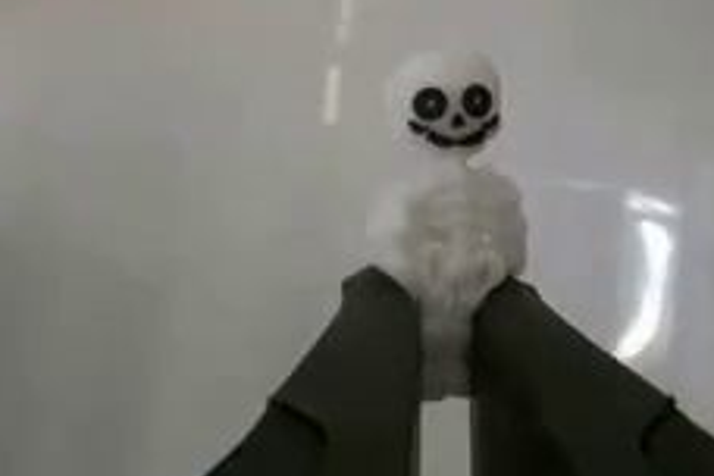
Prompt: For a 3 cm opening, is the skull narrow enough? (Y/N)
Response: Y

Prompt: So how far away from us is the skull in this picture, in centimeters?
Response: around 10.1 cm

